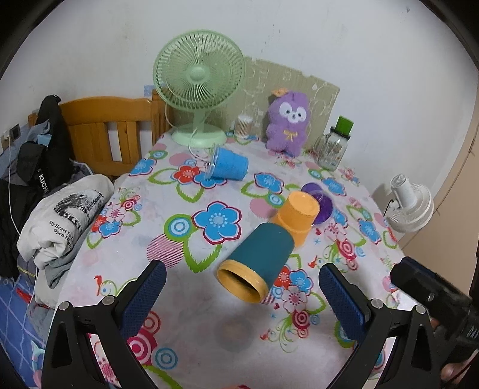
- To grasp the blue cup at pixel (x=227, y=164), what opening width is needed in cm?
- 8.0 centimetres
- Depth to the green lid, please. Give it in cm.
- 46.1 centimetres
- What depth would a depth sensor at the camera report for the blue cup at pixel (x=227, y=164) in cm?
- 36.3 centimetres
